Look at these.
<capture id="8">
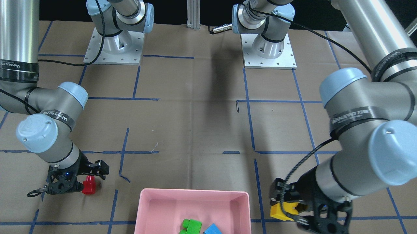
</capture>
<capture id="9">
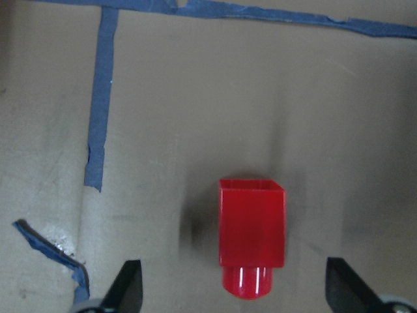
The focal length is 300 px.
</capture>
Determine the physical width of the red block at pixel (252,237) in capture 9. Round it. I'd say 3cm.
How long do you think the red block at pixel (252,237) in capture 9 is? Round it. I'd put the red block at pixel (252,237) in capture 9 at 6cm.
